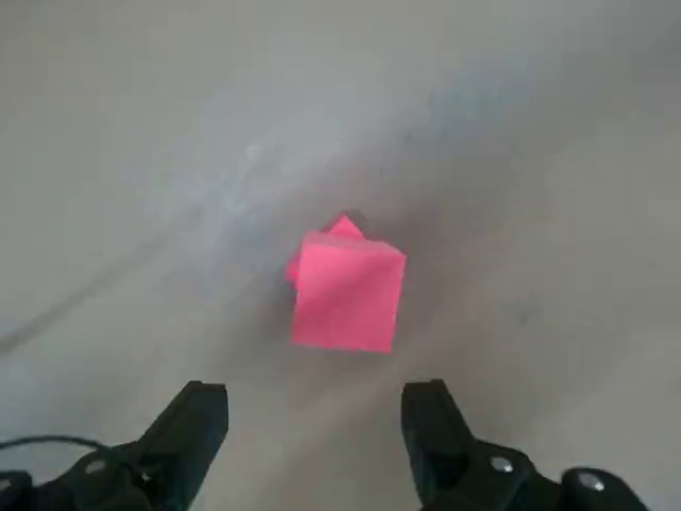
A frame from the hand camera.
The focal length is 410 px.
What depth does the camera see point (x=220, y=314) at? approx. 14.0 inches
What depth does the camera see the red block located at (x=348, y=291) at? approx. 9.4 inches
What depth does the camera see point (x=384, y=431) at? approx. 15.3 inches
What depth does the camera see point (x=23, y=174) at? approx. 12.8 inches
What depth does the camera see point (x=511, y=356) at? approx. 15.2 inches
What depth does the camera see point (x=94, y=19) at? approx. 12.3 inches
